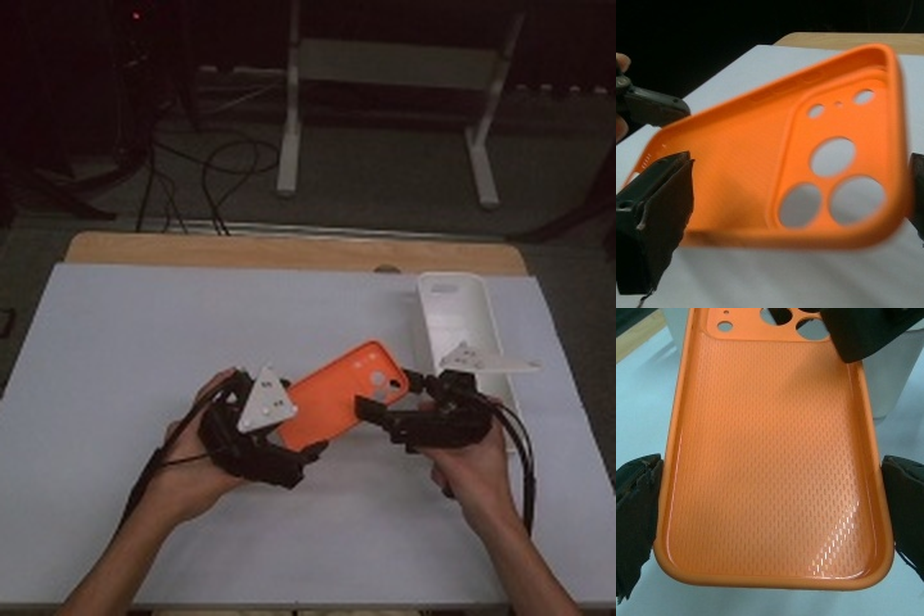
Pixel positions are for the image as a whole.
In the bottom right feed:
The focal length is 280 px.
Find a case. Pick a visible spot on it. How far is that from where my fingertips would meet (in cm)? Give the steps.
Where the fingertips would meet: pixel (767, 480), depth ≈ 11.4 cm
Case: pixel (770, 456), depth ≈ 10.2 cm
Forward = object depth - fingertip depth = 10.2 - 11.4 = -1.2 cm
Right of the fingertips ≈ 0.0 cm
Down from the fingertips ≈ -1.0 cm
Distance = sqrt(forward^2 + right^2 + down^2) = sqrt((-1.2)^2 + 0.0^2 + (-1.0)^2) = 1.6 cm
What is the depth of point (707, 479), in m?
0.10
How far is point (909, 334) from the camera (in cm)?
19.4
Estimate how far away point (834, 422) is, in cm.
10.4
